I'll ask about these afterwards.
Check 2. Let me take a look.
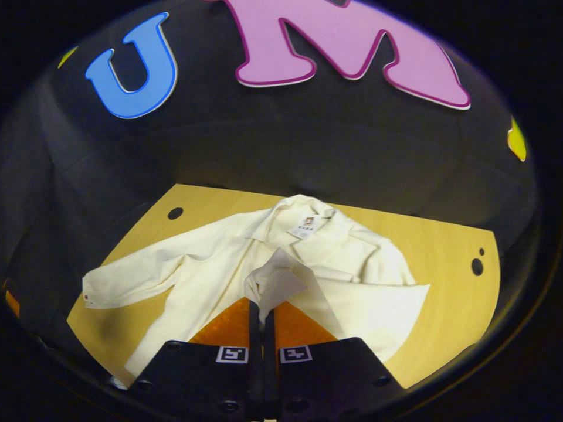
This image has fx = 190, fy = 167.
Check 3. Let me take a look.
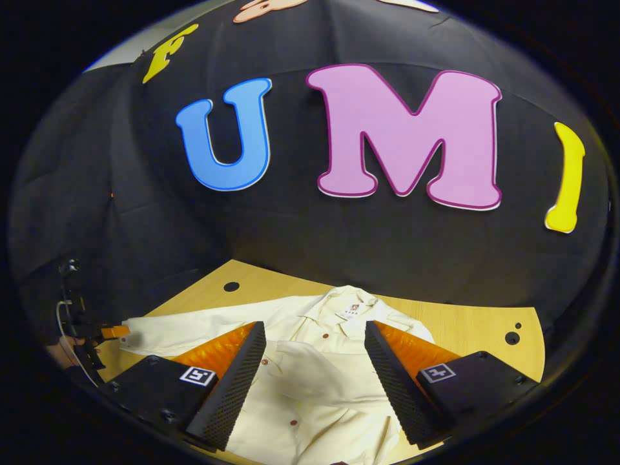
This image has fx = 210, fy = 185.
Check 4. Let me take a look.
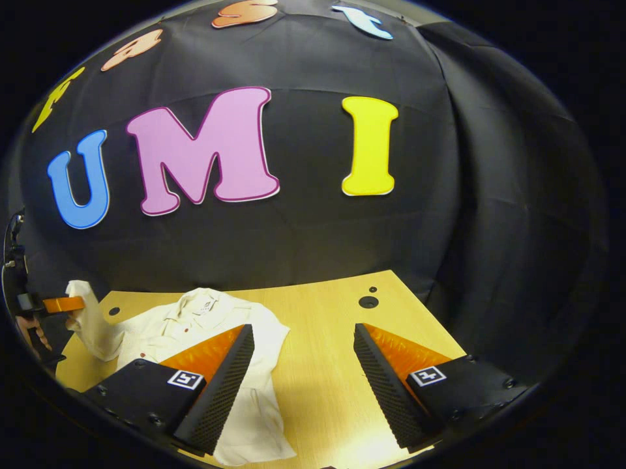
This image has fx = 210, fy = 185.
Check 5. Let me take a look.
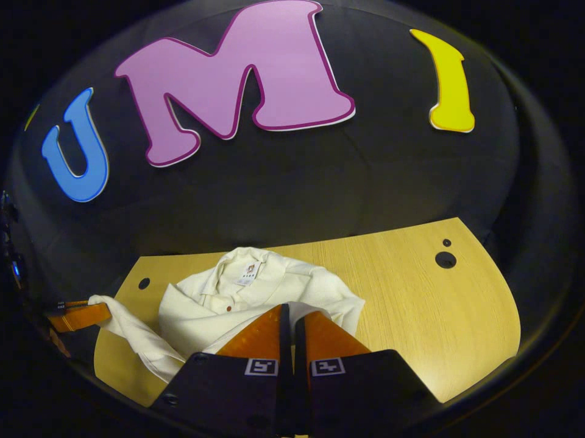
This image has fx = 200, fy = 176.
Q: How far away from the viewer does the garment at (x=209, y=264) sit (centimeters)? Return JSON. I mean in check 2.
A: {"value_cm": 34.8}
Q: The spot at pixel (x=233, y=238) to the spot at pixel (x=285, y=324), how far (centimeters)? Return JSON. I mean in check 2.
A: {"value_cm": 32.9}
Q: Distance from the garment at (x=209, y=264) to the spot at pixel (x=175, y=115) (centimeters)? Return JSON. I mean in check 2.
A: {"value_cm": 36.8}
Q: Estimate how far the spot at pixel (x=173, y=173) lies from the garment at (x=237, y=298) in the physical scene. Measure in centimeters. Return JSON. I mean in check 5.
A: {"value_cm": 32.1}
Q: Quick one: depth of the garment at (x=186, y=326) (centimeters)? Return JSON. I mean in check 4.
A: {"value_cm": 42.8}
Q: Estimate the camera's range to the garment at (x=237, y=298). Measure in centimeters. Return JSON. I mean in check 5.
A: {"value_cm": 38.1}
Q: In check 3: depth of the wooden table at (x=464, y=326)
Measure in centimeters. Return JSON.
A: {"value_cm": 36.6}
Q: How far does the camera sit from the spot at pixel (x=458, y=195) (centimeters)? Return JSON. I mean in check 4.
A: {"value_cm": 60.1}
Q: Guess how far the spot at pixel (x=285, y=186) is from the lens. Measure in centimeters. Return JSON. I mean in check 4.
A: {"value_cm": 47.3}
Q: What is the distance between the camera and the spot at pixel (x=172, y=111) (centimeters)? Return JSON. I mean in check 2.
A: {"value_cm": 29.3}
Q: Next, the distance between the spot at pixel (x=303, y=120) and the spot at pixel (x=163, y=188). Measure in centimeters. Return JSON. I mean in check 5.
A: {"value_cm": 30.8}
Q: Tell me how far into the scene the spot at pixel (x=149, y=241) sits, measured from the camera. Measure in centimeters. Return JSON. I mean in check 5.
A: {"value_cm": 46.8}
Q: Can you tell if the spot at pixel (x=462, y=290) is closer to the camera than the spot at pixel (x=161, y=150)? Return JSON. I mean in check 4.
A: {"value": false}
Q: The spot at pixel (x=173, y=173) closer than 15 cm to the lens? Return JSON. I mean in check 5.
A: {"value": false}
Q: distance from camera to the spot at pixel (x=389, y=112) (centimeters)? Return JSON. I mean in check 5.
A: {"value_cm": 24.6}
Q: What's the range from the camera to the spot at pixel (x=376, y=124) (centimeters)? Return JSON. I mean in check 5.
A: {"value_cm": 26.4}
